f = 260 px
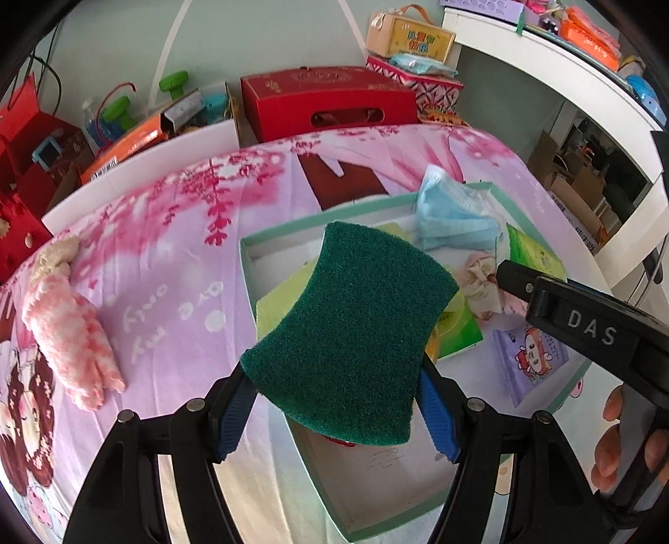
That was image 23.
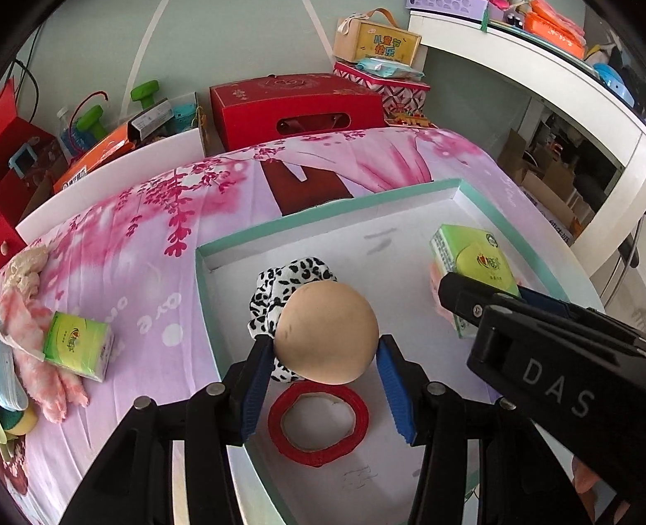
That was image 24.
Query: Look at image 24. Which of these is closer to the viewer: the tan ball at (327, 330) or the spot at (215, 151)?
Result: The tan ball at (327, 330).
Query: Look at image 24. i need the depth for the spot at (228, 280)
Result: The camera is 19.1cm from the spot at (228, 280).
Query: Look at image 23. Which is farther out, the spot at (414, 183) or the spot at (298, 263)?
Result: That would be the spot at (414, 183).
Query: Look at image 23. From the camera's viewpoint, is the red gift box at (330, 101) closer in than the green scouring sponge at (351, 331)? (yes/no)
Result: no
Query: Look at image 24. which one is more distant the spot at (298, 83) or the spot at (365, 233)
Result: Looks like the spot at (298, 83).
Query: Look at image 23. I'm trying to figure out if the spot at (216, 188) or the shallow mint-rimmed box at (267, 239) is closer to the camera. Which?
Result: The nearer one is the shallow mint-rimmed box at (267, 239).
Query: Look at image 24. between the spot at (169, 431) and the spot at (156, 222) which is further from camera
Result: My answer is the spot at (156, 222).
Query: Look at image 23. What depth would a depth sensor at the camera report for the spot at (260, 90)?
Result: 35.2cm.
